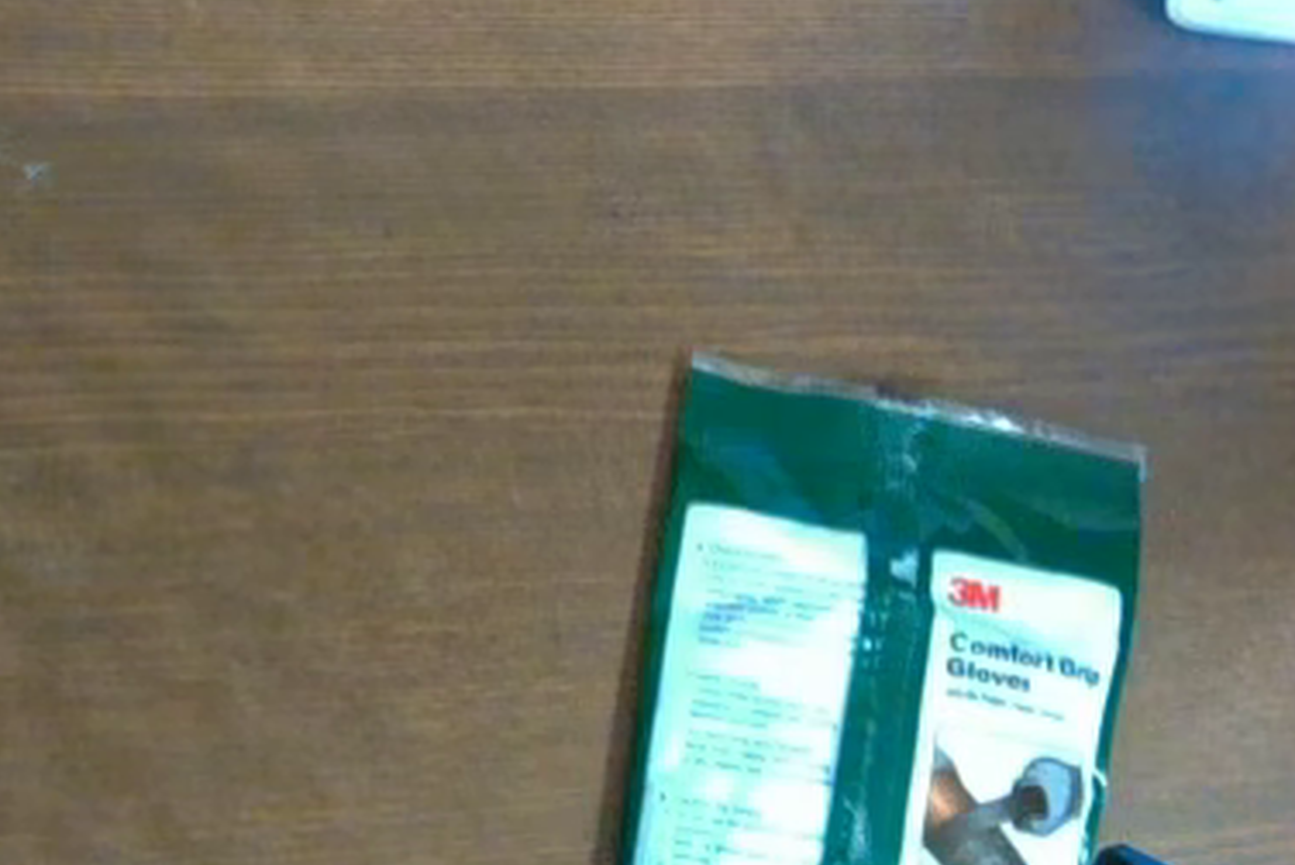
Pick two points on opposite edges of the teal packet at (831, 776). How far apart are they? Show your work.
Actual span ≈ 12.8 cm
Endpoints: (643, 750), (1096, 814)
Apparent span = sqrt((1096 - 643)^2 + (814 - 750)^2) = 457 px
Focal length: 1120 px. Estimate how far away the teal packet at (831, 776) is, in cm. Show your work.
Depth = focal length * actual span / apparent span = 1120 * 12.8 / 457 = 31.4 cm
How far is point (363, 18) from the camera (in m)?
0.339
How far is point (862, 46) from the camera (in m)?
0.352
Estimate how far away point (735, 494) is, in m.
0.320
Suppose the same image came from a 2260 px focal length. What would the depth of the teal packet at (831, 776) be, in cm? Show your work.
Depth = focal length * actual span / apparent span = 2260 * 12.8 / 457 = 63.3 cm
